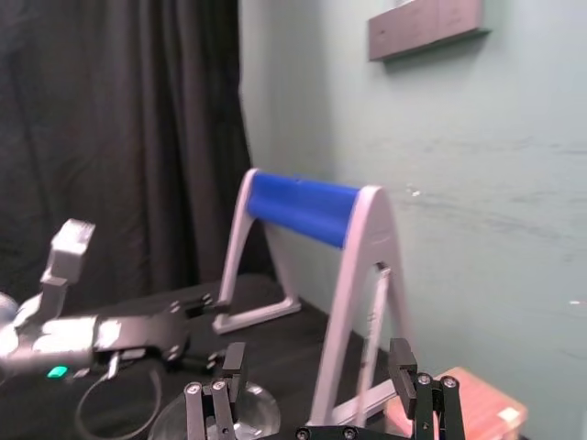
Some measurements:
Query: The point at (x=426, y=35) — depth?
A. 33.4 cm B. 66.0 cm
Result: B. 66.0 cm
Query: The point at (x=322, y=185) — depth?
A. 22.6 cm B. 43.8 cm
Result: B. 43.8 cm
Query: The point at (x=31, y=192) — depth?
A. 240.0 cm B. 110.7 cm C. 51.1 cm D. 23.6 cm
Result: B. 110.7 cm
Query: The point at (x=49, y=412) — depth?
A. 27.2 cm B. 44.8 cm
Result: B. 44.8 cm
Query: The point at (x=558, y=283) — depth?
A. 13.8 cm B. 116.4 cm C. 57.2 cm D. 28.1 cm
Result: C. 57.2 cm
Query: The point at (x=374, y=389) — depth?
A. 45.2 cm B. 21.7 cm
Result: A. 45.2 cm
